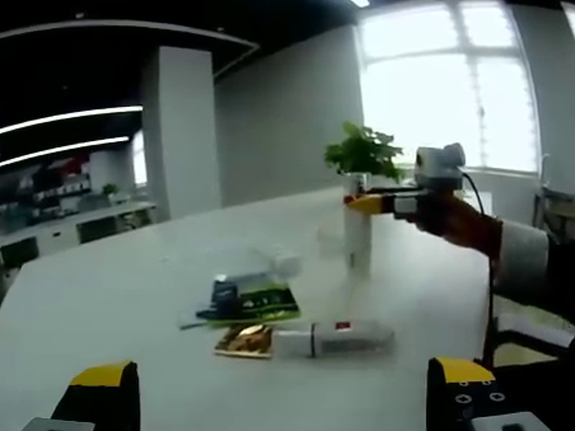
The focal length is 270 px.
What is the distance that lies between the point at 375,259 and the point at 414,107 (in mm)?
2319

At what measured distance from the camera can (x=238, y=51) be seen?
10.648 feet

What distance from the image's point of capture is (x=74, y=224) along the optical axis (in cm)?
176.0

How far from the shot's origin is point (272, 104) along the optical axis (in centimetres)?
328.2

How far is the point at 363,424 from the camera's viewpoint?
6.05 inches

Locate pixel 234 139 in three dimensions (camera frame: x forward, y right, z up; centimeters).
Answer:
(385.4, -77.3, 114.2)

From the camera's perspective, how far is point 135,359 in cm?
23.6

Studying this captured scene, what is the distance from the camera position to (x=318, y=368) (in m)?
0.227

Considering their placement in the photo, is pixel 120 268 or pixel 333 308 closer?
pixel 333 308

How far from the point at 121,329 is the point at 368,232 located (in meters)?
0.392

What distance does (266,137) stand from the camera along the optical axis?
3442 millimetres

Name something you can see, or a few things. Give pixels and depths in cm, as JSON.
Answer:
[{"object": "small dark jar", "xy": [228, 293], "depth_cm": 39.4}, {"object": "green packet", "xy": [256, 301], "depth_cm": 35.8}, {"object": "gold sachet", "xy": [247, 342], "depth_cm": 27.0}, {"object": "white table", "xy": [113, 301], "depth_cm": 37.7}, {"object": "potted plant", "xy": [365, 154], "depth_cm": 109.0}, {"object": "white tube", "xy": [336, 335], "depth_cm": 23.6}]

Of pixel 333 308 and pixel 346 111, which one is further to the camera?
pixel 346 111

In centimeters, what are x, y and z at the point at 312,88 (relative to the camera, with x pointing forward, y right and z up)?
(287.3, 29.1, 147.5)

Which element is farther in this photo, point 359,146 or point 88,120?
point 88,120

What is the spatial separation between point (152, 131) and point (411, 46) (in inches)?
114.99

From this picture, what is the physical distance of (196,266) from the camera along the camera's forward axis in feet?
1.740

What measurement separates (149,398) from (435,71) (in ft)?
9.266
